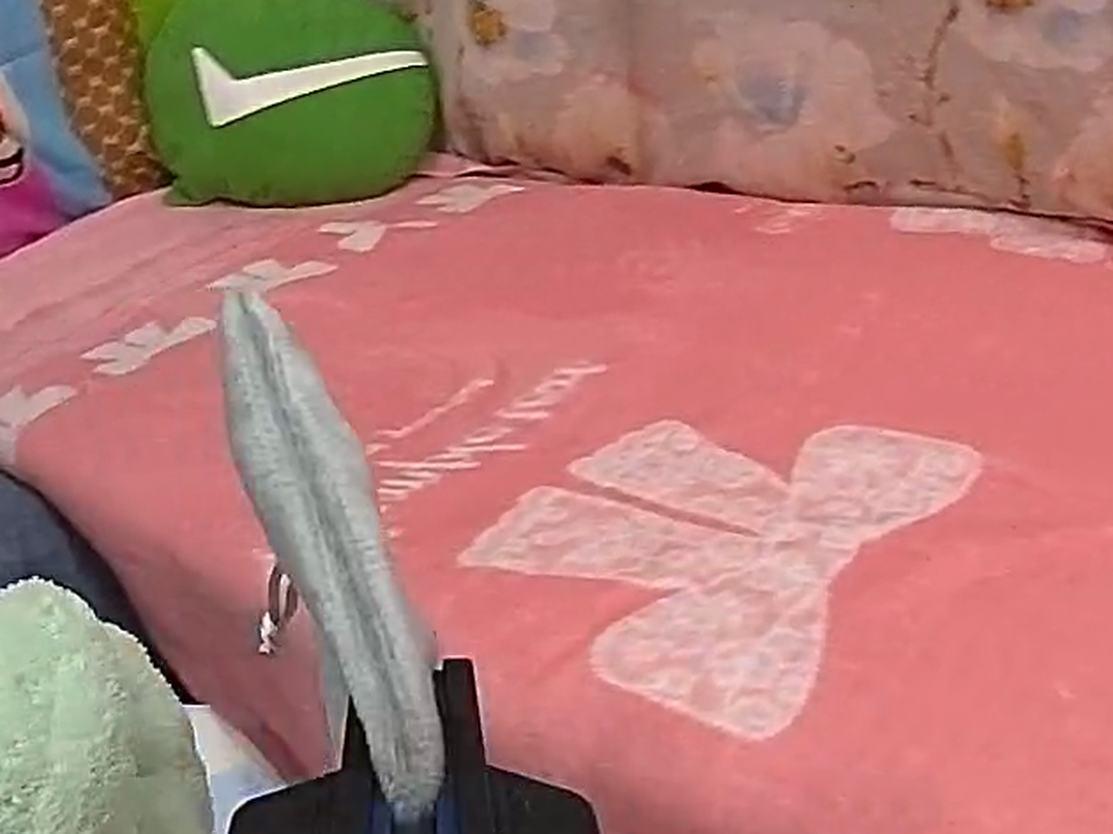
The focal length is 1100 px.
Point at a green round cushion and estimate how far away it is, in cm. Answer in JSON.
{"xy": [295, 96], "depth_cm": 122.7}
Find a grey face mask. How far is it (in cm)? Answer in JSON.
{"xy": [322, 485], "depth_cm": 12.1}
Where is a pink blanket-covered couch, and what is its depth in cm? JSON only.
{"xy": [1029, 485], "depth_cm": 54.6}
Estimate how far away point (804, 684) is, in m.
0.46
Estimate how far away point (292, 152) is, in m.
1.23
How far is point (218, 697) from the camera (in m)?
0.73
